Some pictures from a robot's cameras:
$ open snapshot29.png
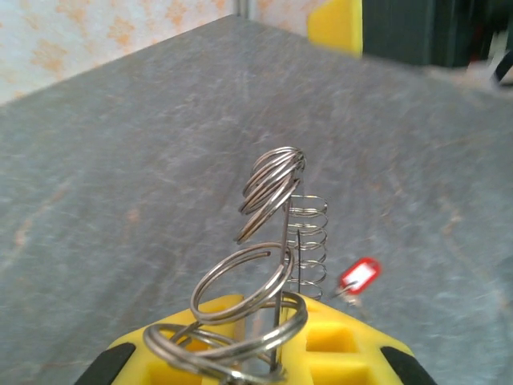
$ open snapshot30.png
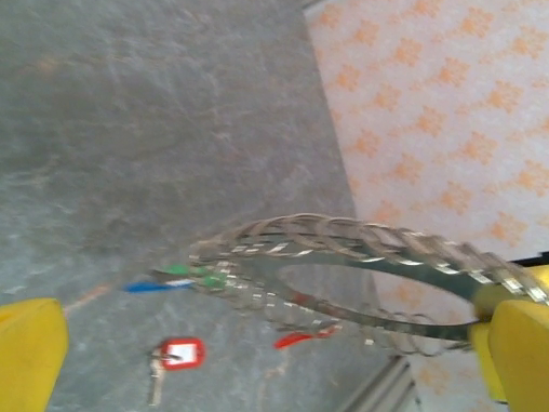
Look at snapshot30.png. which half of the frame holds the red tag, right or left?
Left
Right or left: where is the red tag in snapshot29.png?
Right
